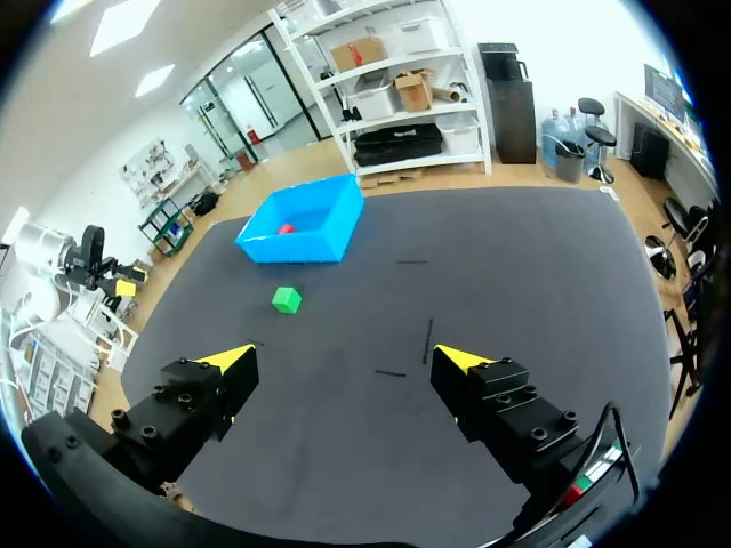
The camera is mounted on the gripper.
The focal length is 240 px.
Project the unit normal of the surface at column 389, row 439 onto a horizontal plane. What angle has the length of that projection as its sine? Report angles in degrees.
0°.
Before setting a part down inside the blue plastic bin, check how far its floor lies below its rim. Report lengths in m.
0.072 m.
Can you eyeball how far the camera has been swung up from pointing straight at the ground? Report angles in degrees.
44°.
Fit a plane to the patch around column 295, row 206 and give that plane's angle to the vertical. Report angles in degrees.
7°.
